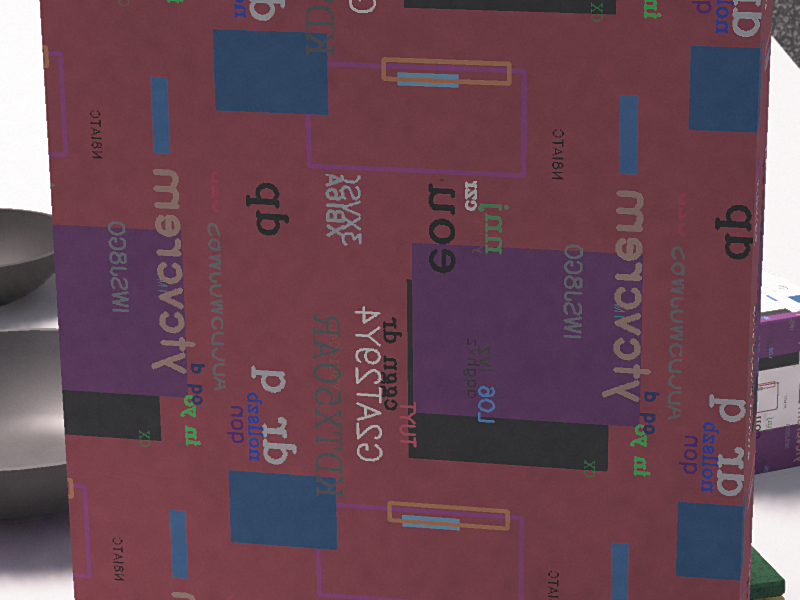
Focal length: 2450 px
Question: Give the 3D distance separating the surface at (269,272) and the surface at (426,299). Measure in centimeters.
Answer: 5.0 cm

Question: Say the depth of the surface at (397,92). Measure in centimeters.
Answer: 73.7 cm

Question: The surface at (630,80) is how far from the camera? Measure in centimeters.
Answer: 72.1 cm

Question: Checking: how far is the surface at (78,420) from my camera right now? Measure in centimeters.
Answer: 79.4 cm

